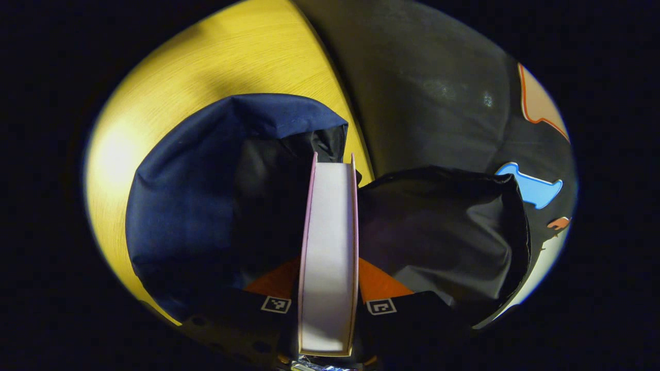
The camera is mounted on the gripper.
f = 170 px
Depth estimate for the point at (348, 234), please. Answer: 4.2 inches.
What is the true 3D distance from the point at (441, 147) to the point at (340, 225)? Answer: 12.0 inches.
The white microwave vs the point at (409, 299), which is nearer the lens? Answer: I can't answer that: there isn't a white microwave in the photo.
From the camera, how far is the book? Answer: 3.8 inches.
